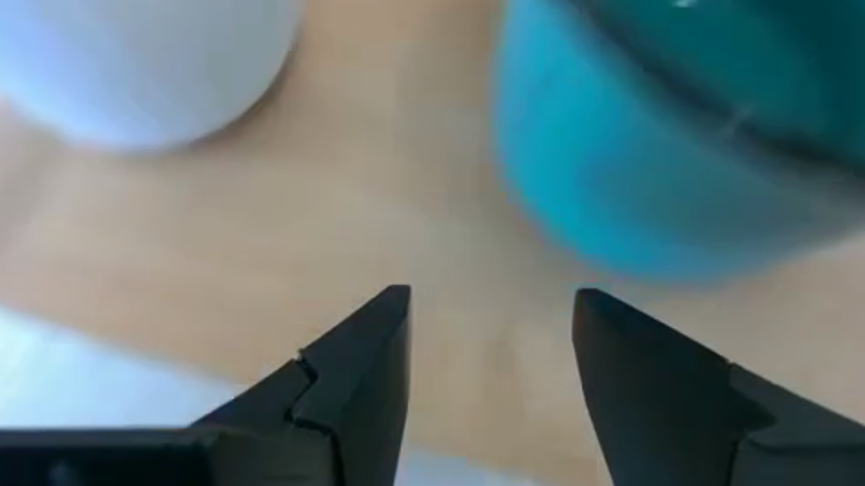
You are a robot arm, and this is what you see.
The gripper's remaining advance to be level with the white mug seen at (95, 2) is 0.5 inches.
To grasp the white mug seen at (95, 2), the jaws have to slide left.
